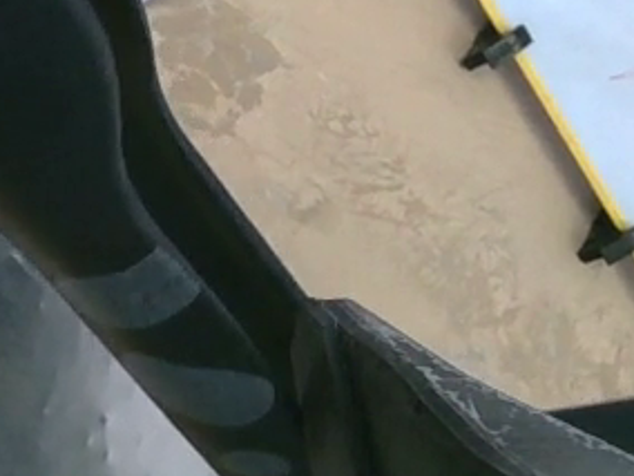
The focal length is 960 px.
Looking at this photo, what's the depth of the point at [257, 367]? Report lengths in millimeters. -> 142mm
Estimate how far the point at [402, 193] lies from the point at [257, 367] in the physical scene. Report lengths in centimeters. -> 43.4cm
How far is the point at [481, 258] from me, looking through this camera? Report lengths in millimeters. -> 606mm
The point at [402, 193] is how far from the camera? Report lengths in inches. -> 22.4in
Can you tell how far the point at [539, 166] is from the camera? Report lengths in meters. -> 0.665m
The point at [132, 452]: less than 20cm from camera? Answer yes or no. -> no
